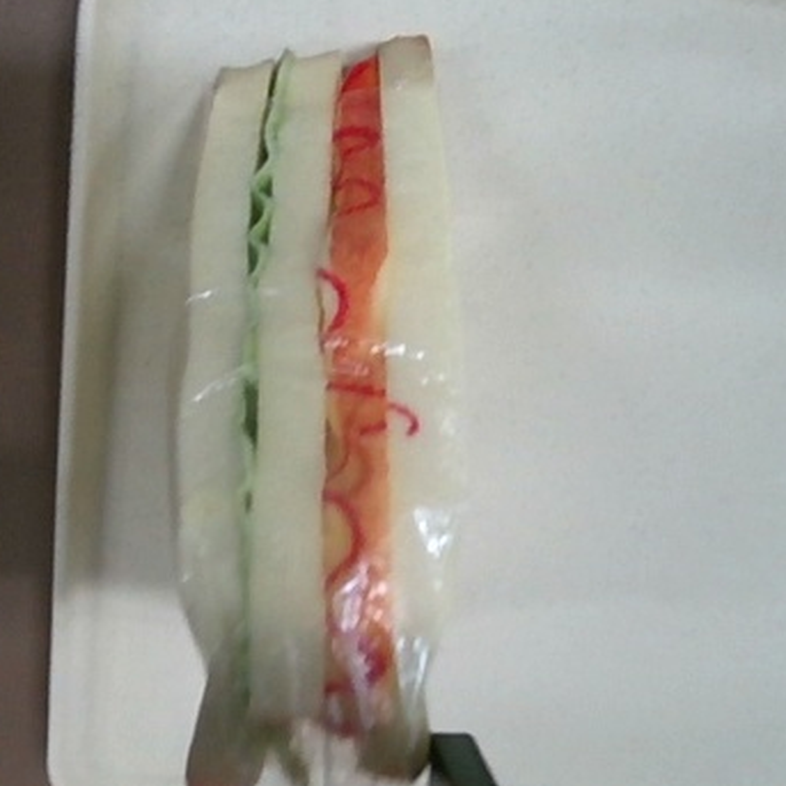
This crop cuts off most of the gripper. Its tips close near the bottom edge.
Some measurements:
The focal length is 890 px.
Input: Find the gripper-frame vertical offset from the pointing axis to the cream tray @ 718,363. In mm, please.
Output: You'd move 67 millimetres up.
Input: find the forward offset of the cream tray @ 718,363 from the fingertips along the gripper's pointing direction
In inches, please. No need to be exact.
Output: 3 inches forward.
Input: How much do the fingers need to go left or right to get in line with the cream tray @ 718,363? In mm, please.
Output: 133 millimetres to the right or so.
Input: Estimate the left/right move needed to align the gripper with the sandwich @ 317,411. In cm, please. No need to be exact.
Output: About 2 centimetres to the right, I think.
